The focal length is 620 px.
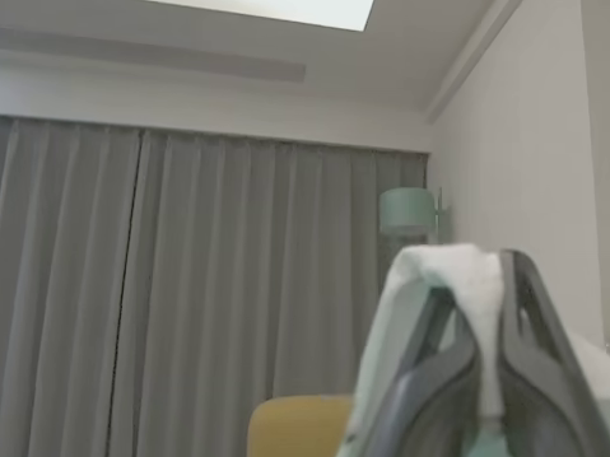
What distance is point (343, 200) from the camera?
3597 mm

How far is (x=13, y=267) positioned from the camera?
133.75 inches

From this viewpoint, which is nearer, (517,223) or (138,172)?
(517,223)

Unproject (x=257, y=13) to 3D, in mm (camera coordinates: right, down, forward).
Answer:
(-195, -950, 2891)

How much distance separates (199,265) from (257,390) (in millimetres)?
704

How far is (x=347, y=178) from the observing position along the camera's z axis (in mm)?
3629

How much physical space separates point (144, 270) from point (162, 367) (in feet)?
1.602

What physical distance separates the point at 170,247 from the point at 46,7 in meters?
1.218

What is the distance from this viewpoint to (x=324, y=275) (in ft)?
11.463

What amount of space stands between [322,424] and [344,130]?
170.2 cm

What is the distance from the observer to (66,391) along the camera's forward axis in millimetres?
3275

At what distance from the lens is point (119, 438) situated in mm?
3244

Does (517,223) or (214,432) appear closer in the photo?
(517,223)

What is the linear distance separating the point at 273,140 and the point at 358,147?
1.528ft

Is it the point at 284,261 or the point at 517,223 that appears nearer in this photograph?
the point at 517,223

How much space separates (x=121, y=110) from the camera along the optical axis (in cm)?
357.6

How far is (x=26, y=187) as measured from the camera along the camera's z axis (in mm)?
3496

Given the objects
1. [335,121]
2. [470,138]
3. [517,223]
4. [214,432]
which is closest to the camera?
[517,223]

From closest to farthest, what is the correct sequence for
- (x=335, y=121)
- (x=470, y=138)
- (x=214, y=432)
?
1. (x=470, y=138)
2. (x=214, y=432)
3. (x=335, y=121)

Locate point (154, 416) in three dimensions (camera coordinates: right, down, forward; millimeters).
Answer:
(-685, 900, 3275)

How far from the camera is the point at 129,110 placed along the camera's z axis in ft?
11.741

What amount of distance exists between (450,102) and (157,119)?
1537mm

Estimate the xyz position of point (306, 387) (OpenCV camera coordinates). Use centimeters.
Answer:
(1.7, 82.3, 334.8)
